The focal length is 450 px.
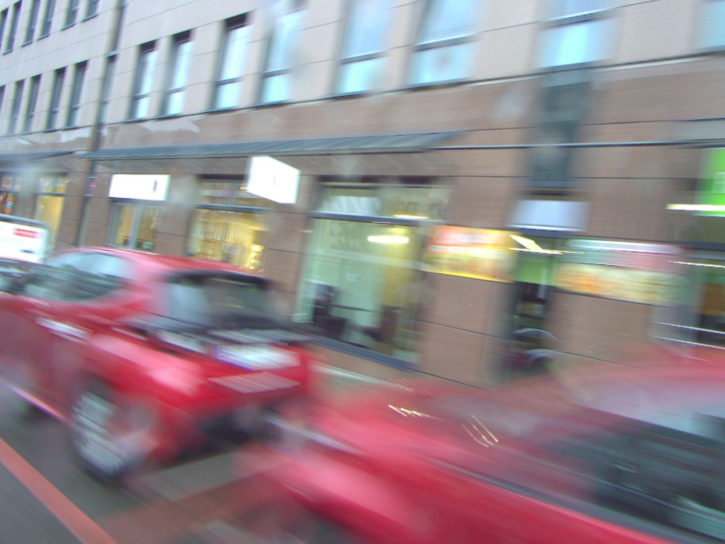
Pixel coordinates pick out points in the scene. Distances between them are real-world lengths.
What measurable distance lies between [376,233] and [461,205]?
9.76 feet

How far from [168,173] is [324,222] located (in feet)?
13.7

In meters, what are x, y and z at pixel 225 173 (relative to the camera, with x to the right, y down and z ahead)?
(-2.74, -1.91, 9.30)

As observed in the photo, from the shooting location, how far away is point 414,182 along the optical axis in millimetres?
6678

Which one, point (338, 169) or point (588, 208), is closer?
point (588, 208)

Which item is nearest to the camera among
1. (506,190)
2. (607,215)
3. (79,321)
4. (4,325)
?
(79,321)

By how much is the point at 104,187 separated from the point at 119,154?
7.40 feet

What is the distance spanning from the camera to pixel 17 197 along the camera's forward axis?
16.5m

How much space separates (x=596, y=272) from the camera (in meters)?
4.94

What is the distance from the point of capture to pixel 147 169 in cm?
1112

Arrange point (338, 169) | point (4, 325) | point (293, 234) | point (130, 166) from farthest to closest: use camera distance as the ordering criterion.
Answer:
point (130, 166), point (293, 234), point (338, 169), point (4, 325)

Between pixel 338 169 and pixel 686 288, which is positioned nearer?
pixel 686 288

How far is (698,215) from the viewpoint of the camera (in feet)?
19.3

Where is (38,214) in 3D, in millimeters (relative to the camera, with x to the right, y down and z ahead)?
(-10757, -1841, 15714)

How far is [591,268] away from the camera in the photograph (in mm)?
4956

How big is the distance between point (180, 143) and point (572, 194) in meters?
8.41

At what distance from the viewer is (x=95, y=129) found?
13.4 meters

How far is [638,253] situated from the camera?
4.71 m

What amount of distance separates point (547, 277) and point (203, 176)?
30.6 ft

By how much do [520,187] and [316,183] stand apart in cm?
360

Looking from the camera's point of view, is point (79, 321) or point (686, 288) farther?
point (686, 288)

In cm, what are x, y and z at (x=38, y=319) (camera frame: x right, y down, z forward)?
(-255, 36, 370)

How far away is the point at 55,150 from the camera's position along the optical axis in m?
14.7
